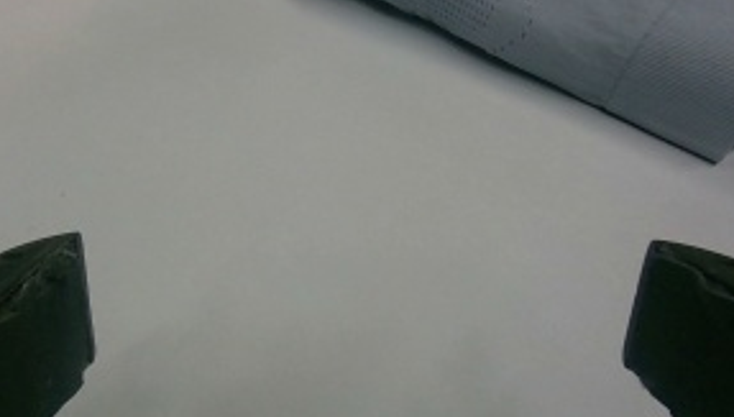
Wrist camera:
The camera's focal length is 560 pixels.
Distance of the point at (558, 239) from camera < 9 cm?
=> no
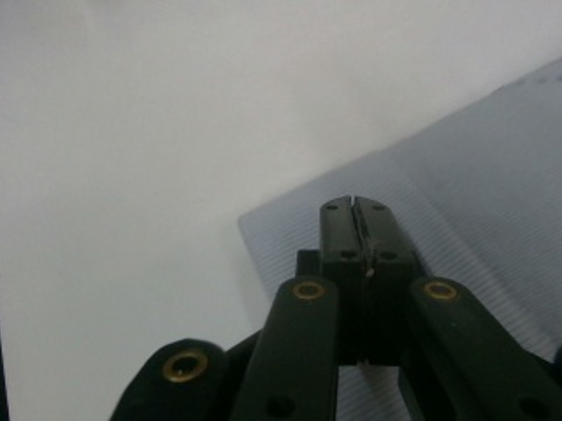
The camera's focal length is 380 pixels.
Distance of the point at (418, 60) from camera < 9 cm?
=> no
